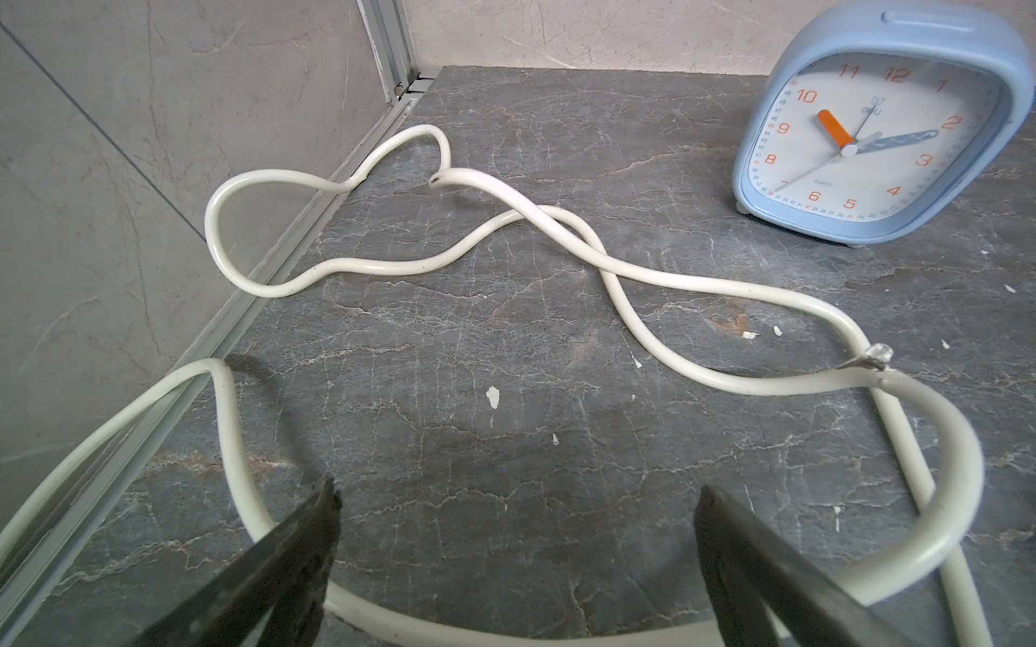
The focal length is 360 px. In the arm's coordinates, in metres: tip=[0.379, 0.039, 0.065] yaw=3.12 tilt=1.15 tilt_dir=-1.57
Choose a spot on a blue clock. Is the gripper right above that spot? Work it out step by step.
Blue clock: at (897, 97)
Spot straight below the gripper: (524, 546)
Gap right in the picture ≈ 0.170 m
Gap up in the picture ≈ 0.145 m
Picture right, in the arm's axes = (cos(yaw), sin(yaw)) = (cos(3.12), sin(3.12)) = (-1.000, 0.022)
Picture up, in the arm's axes = (-sin(yaw), cos(yaw)) = (-0.022, -1.000)
Move = gap right × picture right + gap up × picture up = 0.170 × (-1.000, 0.022) + 0.145 × (-0.022, -1.000) = (-0.173, -0.141) m
Goal = tip + move = (0.379, 0.039) + (-0.173, -0.141) = (0.206, -0.102) m
Distance to move = √((-0.173)² + (-0.141)²) = 0.223 m
Lined up (within 0.02 m)? 0.223 ≥ 0.02, so no
